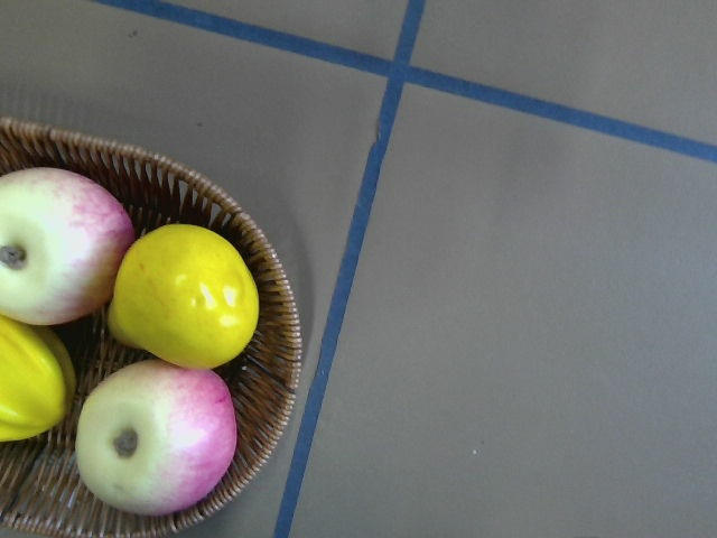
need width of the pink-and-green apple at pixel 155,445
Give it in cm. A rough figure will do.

Close to 8 cm.

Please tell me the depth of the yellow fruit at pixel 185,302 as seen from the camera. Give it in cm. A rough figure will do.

I'd say 25 cm.

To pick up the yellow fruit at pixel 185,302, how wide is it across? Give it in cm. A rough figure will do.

Somewhere near 7 cm.

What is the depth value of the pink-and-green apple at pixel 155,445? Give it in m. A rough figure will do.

Roughly 0.25 m.

